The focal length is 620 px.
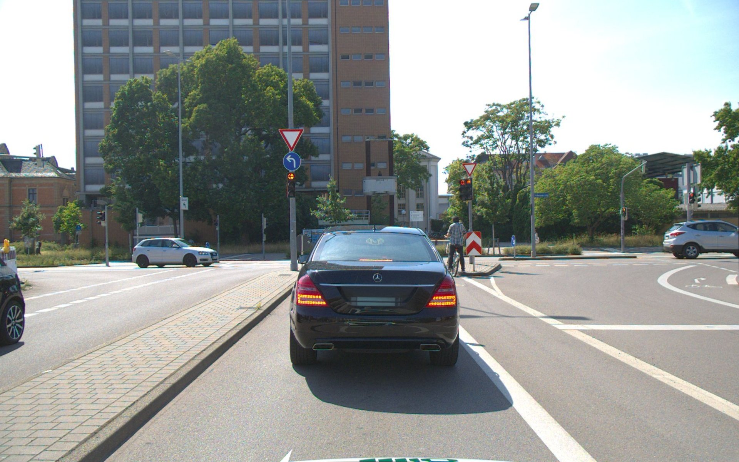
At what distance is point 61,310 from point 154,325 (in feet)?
16.1

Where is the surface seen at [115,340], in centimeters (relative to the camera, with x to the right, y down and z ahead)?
(-323, 134, 771)

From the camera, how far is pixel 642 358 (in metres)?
7.36

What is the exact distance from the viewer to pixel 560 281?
17.9 m

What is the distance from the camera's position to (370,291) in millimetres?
6069

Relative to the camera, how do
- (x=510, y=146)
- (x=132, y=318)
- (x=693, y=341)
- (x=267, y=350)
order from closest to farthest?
1. (x=267, y=350)
2. (x=693, y=341)
3. (x=132, y=318)
4. (x=510, y=146)

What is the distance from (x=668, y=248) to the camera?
1118 inches

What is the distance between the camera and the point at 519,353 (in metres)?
7.75

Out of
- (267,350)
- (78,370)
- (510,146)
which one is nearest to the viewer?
(78,370)

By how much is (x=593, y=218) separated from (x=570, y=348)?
2195 inches

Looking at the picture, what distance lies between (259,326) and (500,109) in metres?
69.4

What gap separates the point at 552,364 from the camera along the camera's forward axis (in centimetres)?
703

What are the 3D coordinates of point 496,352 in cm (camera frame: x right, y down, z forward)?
(151, 149, 776)

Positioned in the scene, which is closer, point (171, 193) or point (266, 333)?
point (266, 333)

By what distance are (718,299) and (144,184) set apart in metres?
55.0

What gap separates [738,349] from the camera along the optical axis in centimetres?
806

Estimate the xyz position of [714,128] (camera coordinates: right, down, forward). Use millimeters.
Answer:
(29951, -8329, 54997)

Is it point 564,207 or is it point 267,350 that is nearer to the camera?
point 267,350

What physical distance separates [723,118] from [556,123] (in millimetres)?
22391

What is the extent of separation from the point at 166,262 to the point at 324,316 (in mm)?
26248

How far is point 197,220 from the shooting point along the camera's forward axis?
59566 mm

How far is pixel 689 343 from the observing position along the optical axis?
27.6 feet
